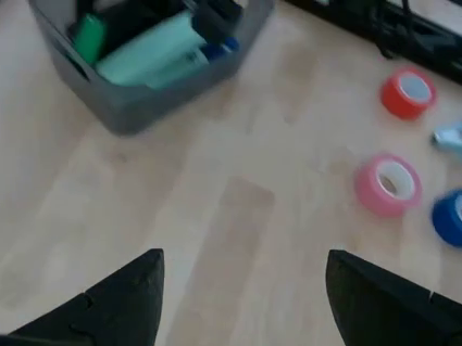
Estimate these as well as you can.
sideways + vertical offset from gripper axis to the bin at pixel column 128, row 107
In cm, please. Roughly is fine. That's 8 cm to the left and 3 cm up.
I want to know how far the bin is from the camera. In cm, please. Roughly is fine. 29 cm or so.
